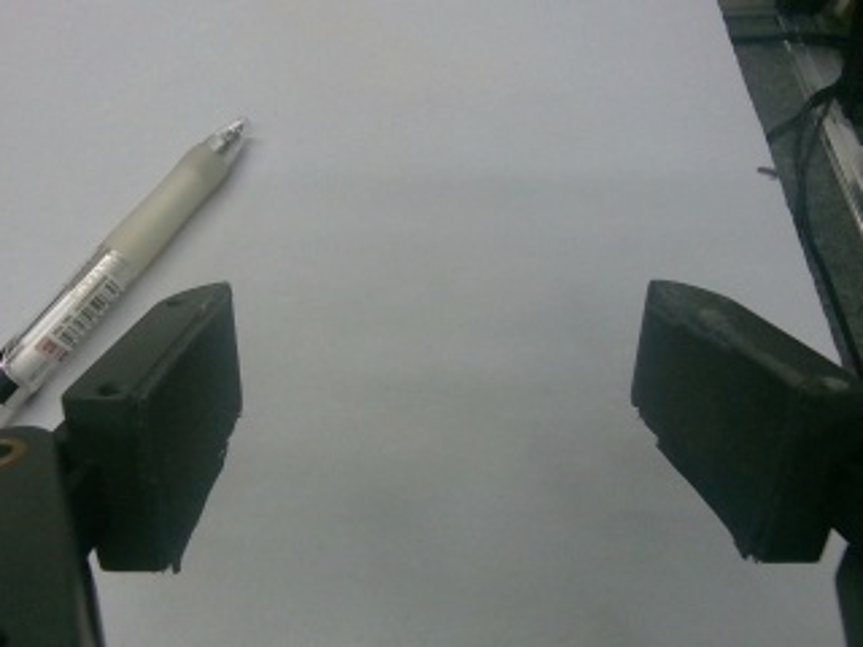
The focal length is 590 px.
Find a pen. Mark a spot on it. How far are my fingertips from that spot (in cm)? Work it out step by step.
Where the fingertips would meet: pixel (442, 357), depth ≈ 11.2 cm
Pen: pixel (98, 303), depth ≈ 14.4 cm
Forward = object depth − fingertip depth = 14.4 − 11.2 = 3.2 cm
Right of the fingertips ≈ -8.2 cm
Down from the fingertips ≈ -1.1 cm
Distance = √(forward² + right² + down²) = √(3.2² + (-8.2)² + (-1.1)²) = 8.9 cm
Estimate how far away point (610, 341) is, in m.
0.140
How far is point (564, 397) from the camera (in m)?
0.133
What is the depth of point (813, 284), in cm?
14.3
